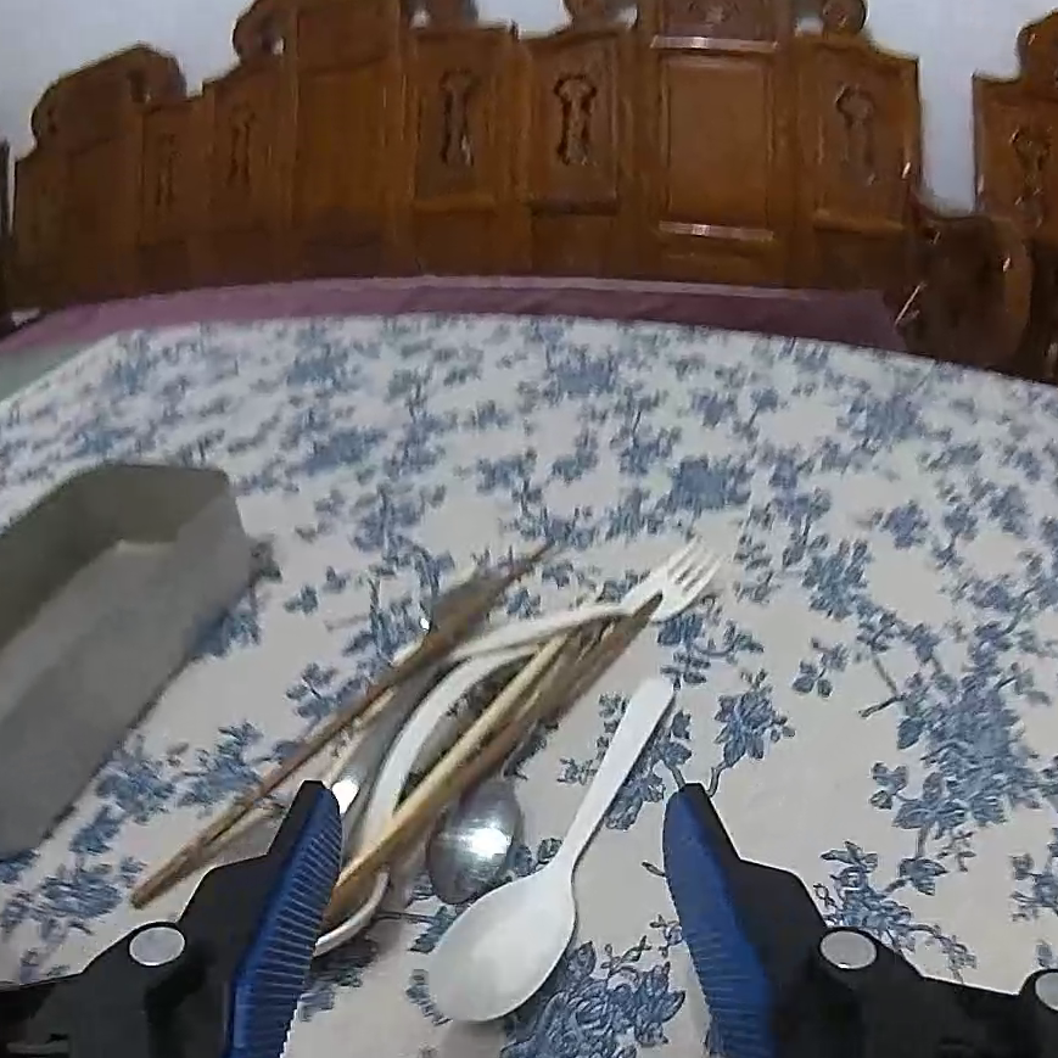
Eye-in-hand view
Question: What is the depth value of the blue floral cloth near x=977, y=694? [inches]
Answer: 10.6 inches

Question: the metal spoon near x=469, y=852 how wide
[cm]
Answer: 2.5 centimeters

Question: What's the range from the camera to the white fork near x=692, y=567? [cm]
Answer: 34.8 centimeters

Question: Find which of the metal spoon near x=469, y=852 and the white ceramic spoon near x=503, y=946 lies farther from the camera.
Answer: the metal spoon

